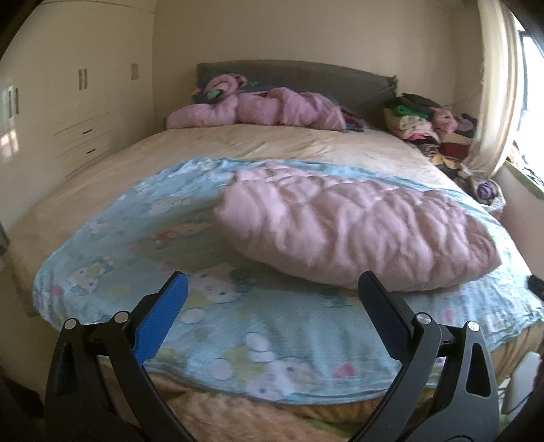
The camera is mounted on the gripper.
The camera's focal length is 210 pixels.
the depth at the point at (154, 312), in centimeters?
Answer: Around 7.0 cm.
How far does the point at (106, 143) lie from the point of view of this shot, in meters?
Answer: Around 1.580 m.
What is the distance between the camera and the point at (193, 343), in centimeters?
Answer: Around 20.3 cm.
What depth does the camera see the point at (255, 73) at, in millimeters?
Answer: Around 1787 mm.
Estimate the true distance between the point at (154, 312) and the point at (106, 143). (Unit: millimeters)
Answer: Around 2387 mm.
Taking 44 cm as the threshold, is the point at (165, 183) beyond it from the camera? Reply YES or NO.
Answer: YES.
